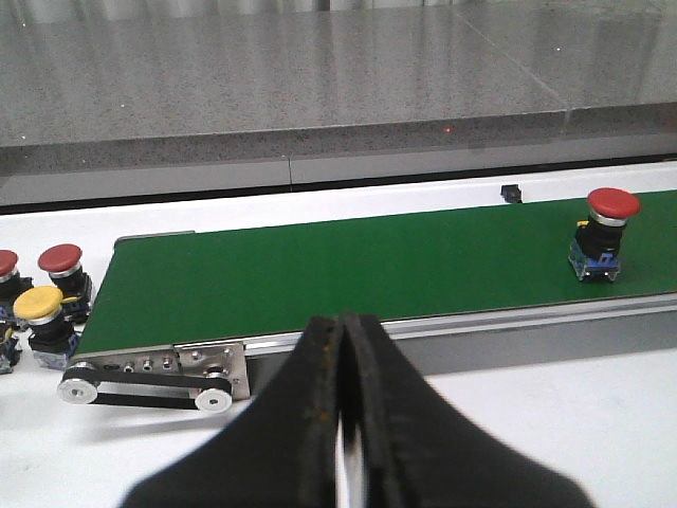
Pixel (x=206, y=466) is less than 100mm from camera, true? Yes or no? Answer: yes
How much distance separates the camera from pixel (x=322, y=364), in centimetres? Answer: around 9.2cm
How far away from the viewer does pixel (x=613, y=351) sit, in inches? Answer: around 18.5in
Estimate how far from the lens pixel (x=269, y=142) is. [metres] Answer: around 0.664m
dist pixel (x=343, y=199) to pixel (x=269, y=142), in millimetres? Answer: around 122mm
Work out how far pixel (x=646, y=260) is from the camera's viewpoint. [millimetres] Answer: around 461mm
